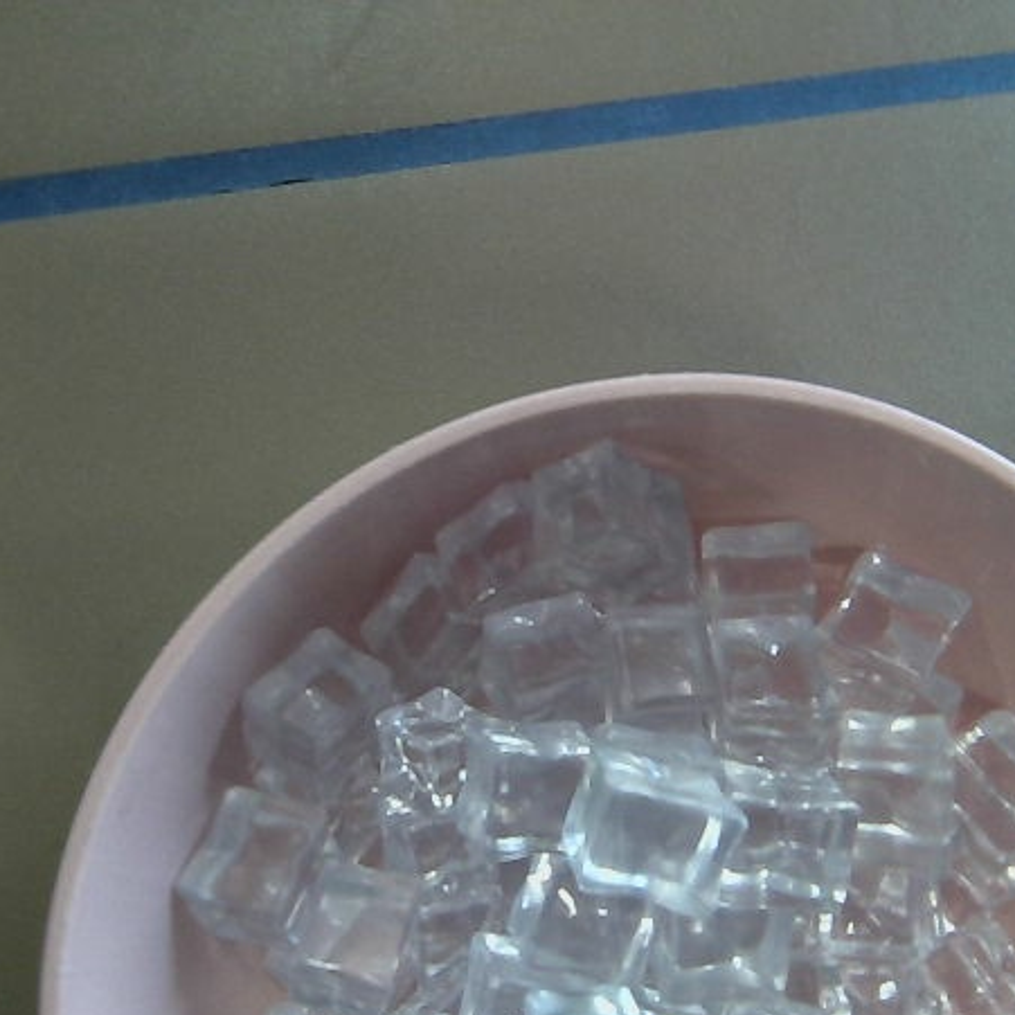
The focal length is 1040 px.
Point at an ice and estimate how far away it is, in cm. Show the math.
Position in the image: (246, 878)
Edges: (217, 935), (283, 797)
Size in pixels = sqrt((283 - 217)**2 + (935 - 797)**2) = 153 px
Real size ~ 2.9 cm
Depth = focal length * real size / size in pixels = 1040 * 2.9 / 153 = 19.7 cm
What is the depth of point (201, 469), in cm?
25.5
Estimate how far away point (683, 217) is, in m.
0.26
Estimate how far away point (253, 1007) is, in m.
0.21
